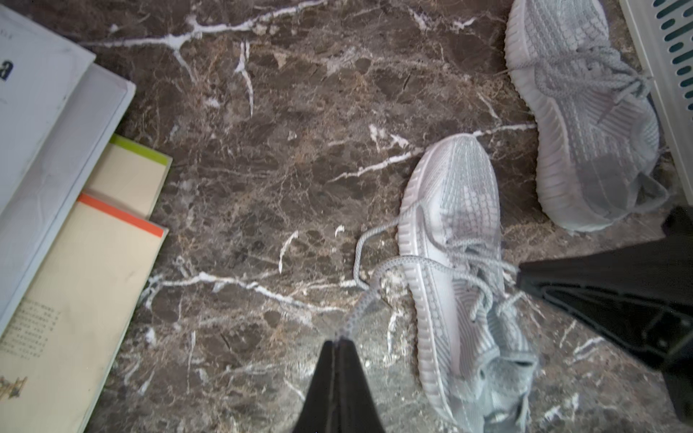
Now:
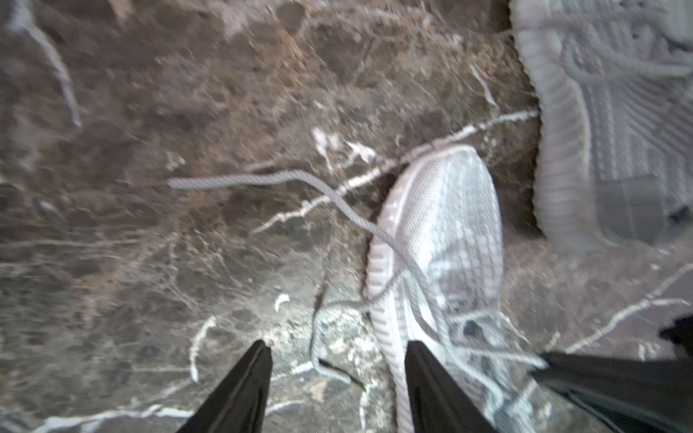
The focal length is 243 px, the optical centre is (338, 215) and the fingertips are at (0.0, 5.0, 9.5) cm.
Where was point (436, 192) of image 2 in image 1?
[446, 160]
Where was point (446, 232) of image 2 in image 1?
[454, 188]
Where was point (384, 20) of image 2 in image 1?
[417, 66]
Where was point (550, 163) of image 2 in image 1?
[544, 158]
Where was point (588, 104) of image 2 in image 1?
[562, 112]
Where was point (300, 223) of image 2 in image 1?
[356, 180]
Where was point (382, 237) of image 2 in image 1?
[409, 192]
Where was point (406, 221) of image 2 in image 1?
[426, 179]
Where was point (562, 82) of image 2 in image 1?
[545, 100]
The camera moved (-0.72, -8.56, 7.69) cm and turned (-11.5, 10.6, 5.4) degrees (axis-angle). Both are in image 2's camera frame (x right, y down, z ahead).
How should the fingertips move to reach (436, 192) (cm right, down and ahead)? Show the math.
Same point in image 1: (446, 160)
Lens distortion: small
Without the rotation = (446, 160) rotated by (11.5, -10.6, -5.4) degrees = (393, 103)
Shift in y = 103 - 192 = -89 px
Pixels from centre = 103 - 215 = -112 px
Depth = (focal length * move down - pixels from centre * move ahead) / shift = (243 * (-8.56) - (-112) * 7.69) / (-89) = (-2080.08 - (-861.28)) / (-89) = -1218.8 / (-89) = 13.7 cm
Right of the camera = (x - centre x) * depth / focal length = (436 - 338) * 13.7 / 243 = 5.5 cm
Down from the camera = (y - centre y) * depth / focal length = (192 - 215) * 13.7 / 243 = -1.3 cm
From the fingertips = (right, down, depth) - fingertips = (5.5, -1.3, 13.7) - (0.0, 5.0, 9.5) = (5.5, -6.3, 4.2) cm
Would closing now pinch that exact spot? no
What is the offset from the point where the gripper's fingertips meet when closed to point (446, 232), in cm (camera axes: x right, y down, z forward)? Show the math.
Same point in image 1: (454, 188)
Lens distortion: small
Without the rotation = (454, 188) rotated by (11.5, -10.6, -5.4) degrees = (401, 132)
Shift in y = 132 - 232 = -100 px
Pixels from centre = 132 - 215 = -83 px
Depth = (focal length * move down - pixels from centre * move ahead) / shift = (243 * (-8.56) - (-83) * 7.69) / (-100) = (-2080.08 - (-638.27)) / (-100) = -1441.81 / (-100) = 14.4 cm
Right of the camera = (x - centre x) * depth / focal length = (446 - 338) * 14.4 / 243 = 6.4 cm
Down from the camera = (y - centre y) * depth / focal length = (232 - 215) * 14.4 / 243 = 1.0 cm
From the fingertips = (right, down, depth) - fingertips = (6.4, 1.0, 14.4) - (0.0, 5.0, 9.5) = (6.4, -4.0, 4.9) cm
Would closing now pinch that exact spot? no
